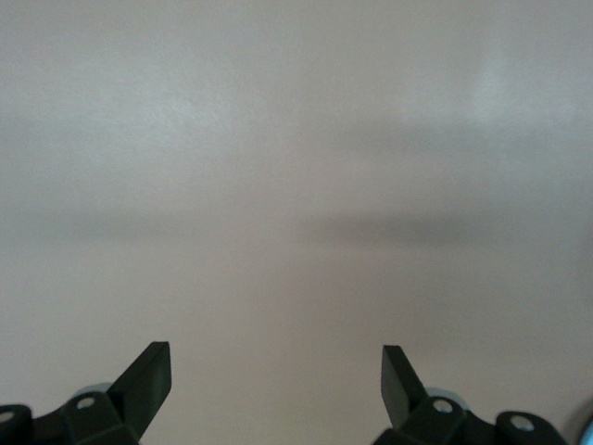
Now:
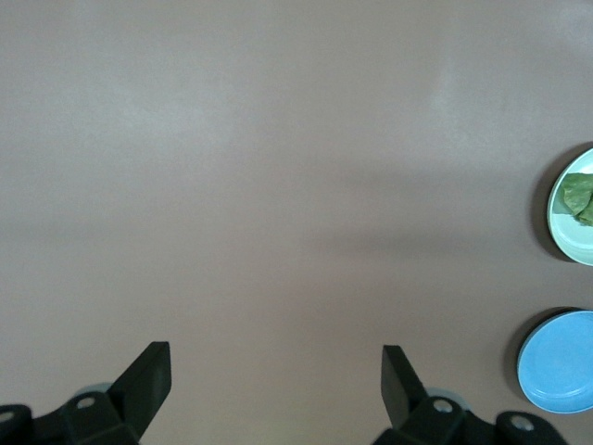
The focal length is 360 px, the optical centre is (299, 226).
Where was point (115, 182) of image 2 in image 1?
[40, 235]
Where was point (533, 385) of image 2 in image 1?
out of view
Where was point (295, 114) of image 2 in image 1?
[279, 138]
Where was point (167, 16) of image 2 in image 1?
[86, 0]
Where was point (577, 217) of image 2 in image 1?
out of view
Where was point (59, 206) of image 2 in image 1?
out of view
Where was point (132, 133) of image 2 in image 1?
[56, 170]
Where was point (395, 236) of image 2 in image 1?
[422, 300]
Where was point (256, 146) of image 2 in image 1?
[226, 184]
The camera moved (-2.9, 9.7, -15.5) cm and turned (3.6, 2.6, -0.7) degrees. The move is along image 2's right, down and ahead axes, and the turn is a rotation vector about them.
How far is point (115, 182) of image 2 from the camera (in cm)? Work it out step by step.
Match in image 1: (40, 235)
Lens distortion: small
With the camera's turn undone = (40, 235) rotated by (-3.6, -2.6, 0.7) degrees = (13, 255)
Shift in x = 13 - 115 = -102 px
Pixels from centre = 13 - 299 = -286 px
Depth = (focal length × move right - pixels from centre × move ahead) / shift = (360 × (-2.9) - (-286) × (-15.5)) / (-102) = (-1044 - 4433) / (-102) = -5477 / (-102) = 53.7 cm
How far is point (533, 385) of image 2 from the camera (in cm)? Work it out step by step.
Match in image 1: out of view, so can't triangulate
Estimated depth ≈ 63.5 cm
